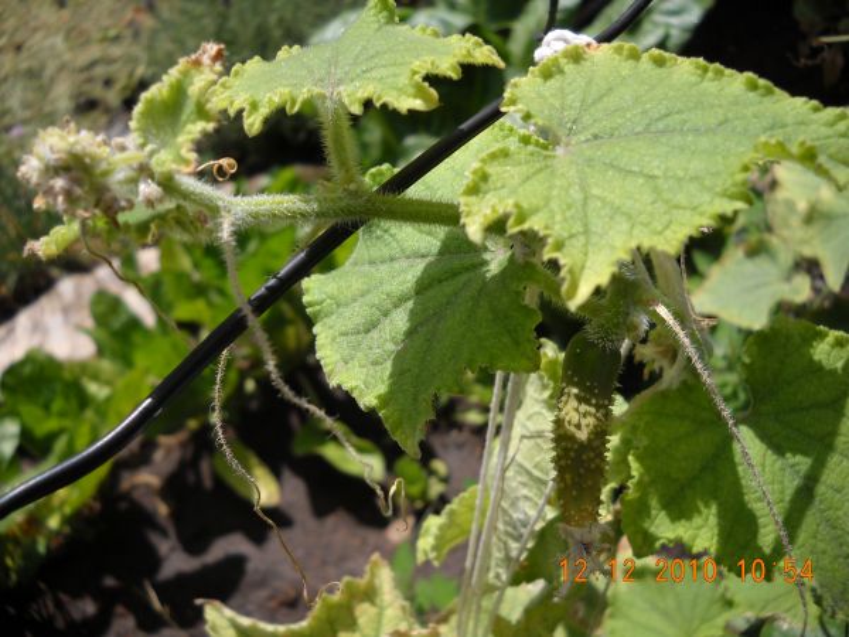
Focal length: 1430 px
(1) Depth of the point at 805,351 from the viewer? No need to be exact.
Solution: 45 centimetres
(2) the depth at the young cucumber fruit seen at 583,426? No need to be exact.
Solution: 41 centimetres
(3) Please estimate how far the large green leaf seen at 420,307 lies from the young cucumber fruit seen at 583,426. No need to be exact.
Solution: 6 centimetres
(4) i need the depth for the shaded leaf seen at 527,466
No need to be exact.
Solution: 54 centimetres
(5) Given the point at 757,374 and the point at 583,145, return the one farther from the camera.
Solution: the point at 757,374
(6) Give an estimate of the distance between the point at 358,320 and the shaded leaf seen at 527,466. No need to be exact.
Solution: 14 centimetres
